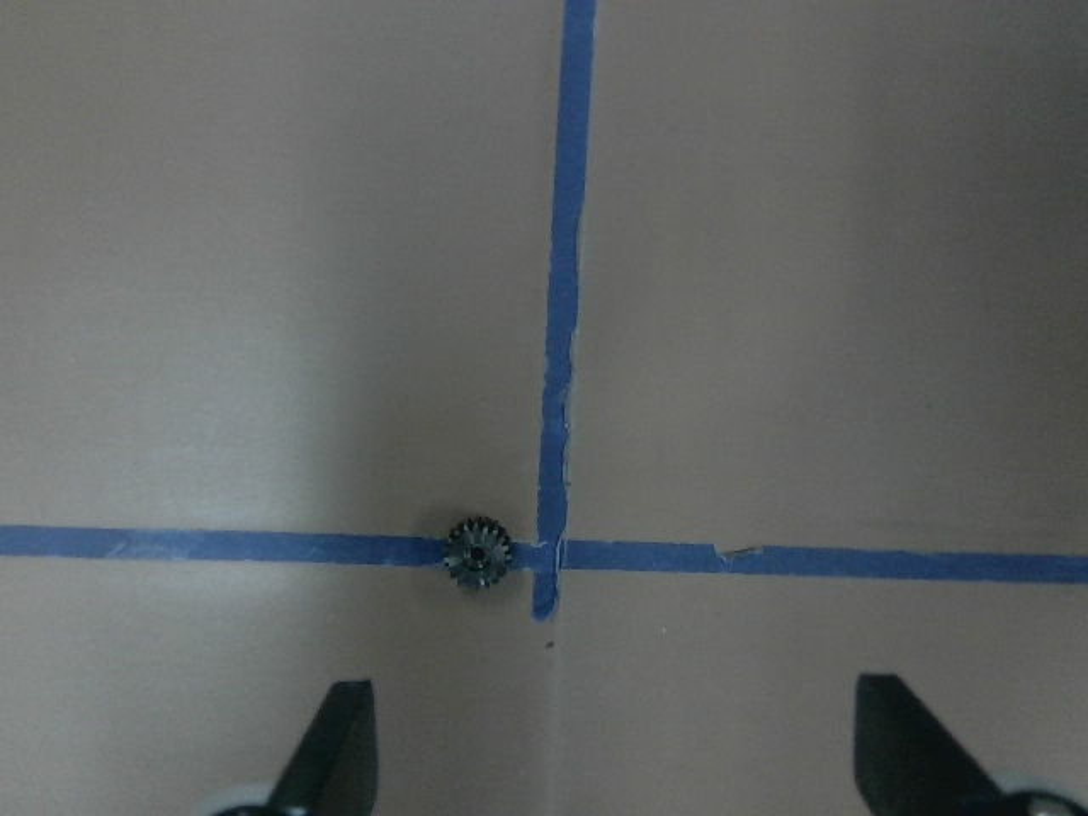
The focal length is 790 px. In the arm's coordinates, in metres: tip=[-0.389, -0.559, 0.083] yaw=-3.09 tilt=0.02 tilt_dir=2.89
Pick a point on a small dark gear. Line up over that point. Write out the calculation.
Small dark gear: pixel (478, 544)
Going straight down, the gripper lands at: (582, 555)
Error right in the picture ≈ -0.034 m
Error up in the picture ≈ 0.005 m
Picture right, in the arm's axes = (cos(yaw), sin(yaw)) = (cos(-3.09), sin(-3.09)) = (-0.999, -0.052)
Picture up, in the arm's axes = (-sin(yaw), cos(yaw)) = (0.052, -0.999)
Move = error right * picture right + error up * picture up = -0.034 * (-0.999, -0.052) + 0.005 * (0.052, -0.999) = (0.034, -0.003) m
Goal = tip + move = (-0.389, -0.559) + (0.034, -0.003) = (-0.355, -0.562) m
Length of the move = sqrt(0.034^2 + (-0.003)^2) = 0.034 m
Lined up before moving (within 0.02 m)? 0.034 >= 0.02, so no
